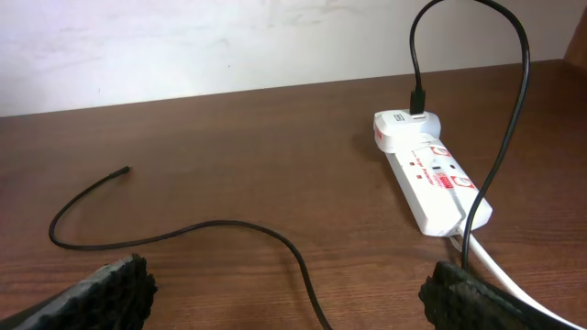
The white plug near (438,189) is approximately 0.069 metres in width.
In this image, the depth of the white plug near (438,189) is roughly 0.294 metres.
